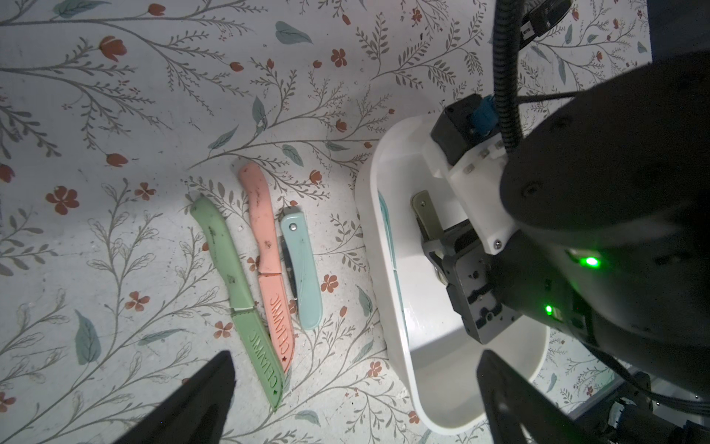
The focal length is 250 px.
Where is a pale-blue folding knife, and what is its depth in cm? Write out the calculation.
Position in the image: (299, 269)
Endpoints: (287, 271), (315, 265)
Size in the image = √((315 − 287)² + (271 − 265)²) = 29 px
Real size ≈ 2.5 cm
Depth = focal length × real size / size in the image = 250 × 2.5 / 29 = 21.6 cm
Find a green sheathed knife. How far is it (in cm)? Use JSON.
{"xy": [234, 276], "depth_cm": 19.4}
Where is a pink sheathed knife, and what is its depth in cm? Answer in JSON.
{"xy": [264, 246], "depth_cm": 20.4}
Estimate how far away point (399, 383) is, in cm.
25.7
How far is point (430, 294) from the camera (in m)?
0.268
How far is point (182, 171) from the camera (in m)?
0.191
